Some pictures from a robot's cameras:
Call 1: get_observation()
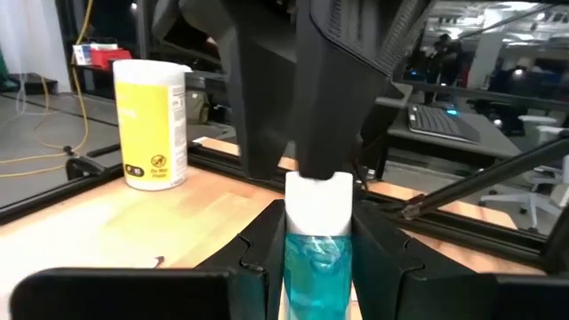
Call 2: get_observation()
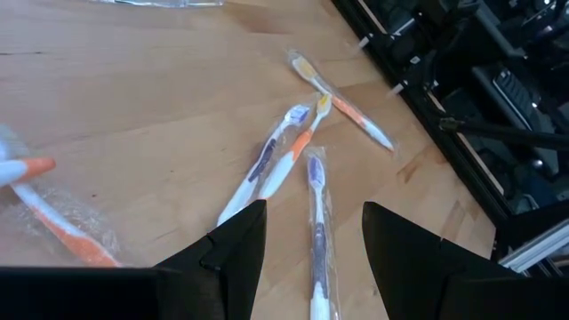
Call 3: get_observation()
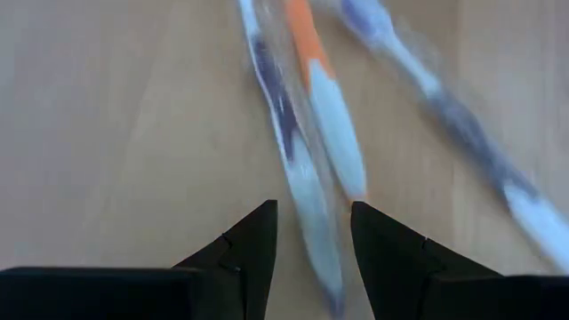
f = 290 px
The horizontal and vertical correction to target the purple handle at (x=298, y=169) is 0.2 inches to the left and 0.4 inches up.
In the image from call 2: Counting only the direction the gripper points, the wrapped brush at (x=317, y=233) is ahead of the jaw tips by 4.5 inches.
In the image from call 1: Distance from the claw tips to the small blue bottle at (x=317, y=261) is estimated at 0.9 inches.
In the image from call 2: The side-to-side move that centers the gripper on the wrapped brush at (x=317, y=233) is 0.6 inches to the right.
